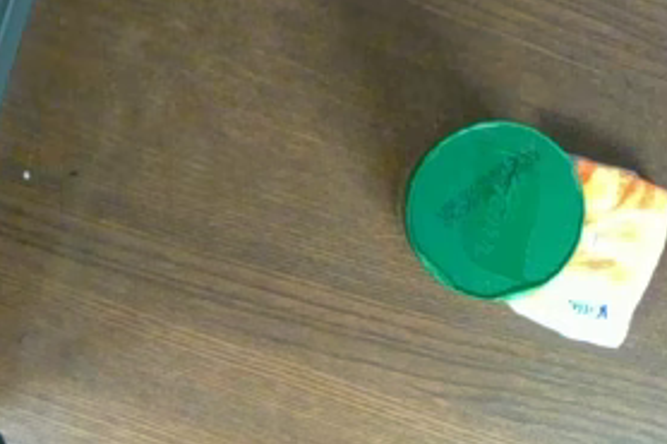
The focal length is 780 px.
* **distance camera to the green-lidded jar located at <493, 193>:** 11.3 in
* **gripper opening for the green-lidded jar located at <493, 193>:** 2.6 in
